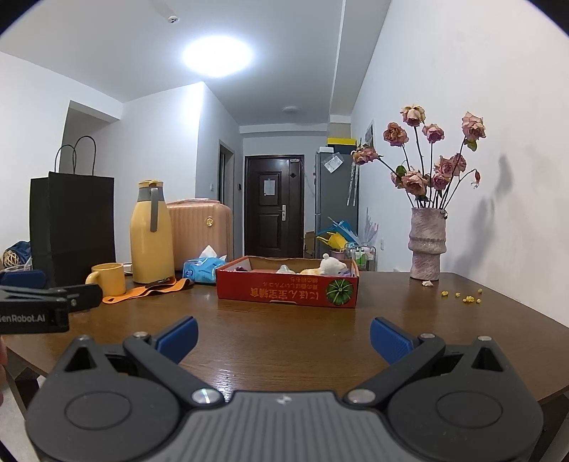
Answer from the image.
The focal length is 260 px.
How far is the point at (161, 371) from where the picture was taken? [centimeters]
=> 6.4 cm
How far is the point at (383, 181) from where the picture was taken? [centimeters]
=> 202.7 cm
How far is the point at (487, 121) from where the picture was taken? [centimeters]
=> 59.1 cm
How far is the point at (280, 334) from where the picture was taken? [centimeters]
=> 42.8 cm
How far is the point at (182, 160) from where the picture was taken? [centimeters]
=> 289.1 cm
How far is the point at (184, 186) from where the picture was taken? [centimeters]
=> 293.2 cm
